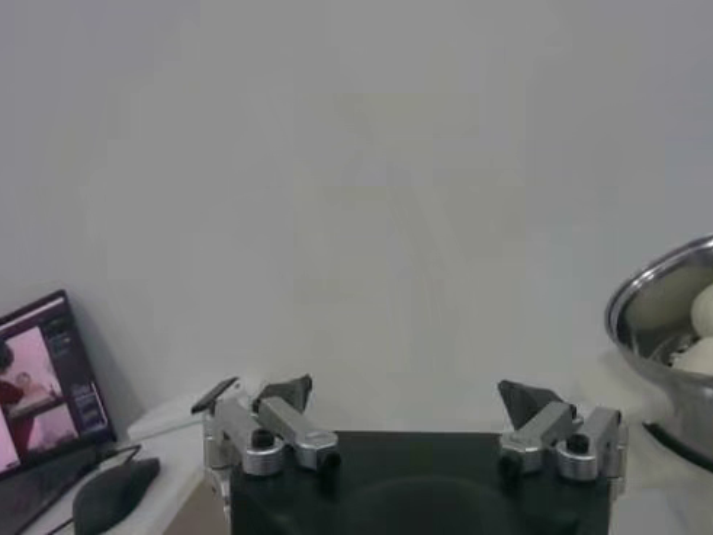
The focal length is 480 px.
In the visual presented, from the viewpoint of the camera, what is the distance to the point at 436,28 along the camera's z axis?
1.964 ft

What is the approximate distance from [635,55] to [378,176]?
0.351 meters

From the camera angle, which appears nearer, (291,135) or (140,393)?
(291,135)

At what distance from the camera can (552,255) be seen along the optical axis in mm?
630

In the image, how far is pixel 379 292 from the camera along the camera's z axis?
686mm

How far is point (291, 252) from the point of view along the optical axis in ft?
2.296

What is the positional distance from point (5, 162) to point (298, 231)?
1.548 ft

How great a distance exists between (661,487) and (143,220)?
28.08 inches

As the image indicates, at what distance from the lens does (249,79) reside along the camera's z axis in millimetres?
662

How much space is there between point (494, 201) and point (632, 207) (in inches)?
6.99

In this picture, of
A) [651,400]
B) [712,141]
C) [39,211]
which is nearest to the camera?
[651,400]

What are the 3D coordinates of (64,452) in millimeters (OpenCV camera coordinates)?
(-457, 291, 774)

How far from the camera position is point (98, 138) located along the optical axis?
2.377 ft

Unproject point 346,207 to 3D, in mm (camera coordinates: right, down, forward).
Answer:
(-13, -84, 672)

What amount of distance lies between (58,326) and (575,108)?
0.818 meters

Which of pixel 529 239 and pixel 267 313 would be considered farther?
pixel 267 313

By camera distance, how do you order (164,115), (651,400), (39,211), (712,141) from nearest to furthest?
(651,400), (712,141), (164,115), (39,211)

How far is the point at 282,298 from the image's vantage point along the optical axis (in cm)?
71.7

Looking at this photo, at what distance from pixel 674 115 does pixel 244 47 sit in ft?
1.846

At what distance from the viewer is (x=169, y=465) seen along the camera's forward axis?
576mm

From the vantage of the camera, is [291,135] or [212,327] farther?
[212,327]

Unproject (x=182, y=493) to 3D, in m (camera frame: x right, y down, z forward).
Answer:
(-0.181, 0.235, 0.507)

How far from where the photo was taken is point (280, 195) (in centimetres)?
68.7
